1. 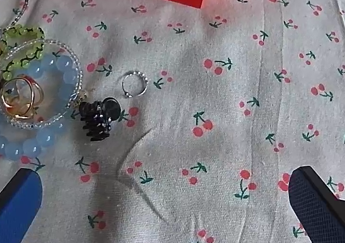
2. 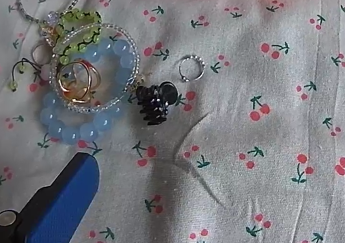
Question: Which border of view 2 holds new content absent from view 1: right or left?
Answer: left

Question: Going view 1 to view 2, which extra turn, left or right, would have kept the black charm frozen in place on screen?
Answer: right

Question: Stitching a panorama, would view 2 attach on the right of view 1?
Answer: no

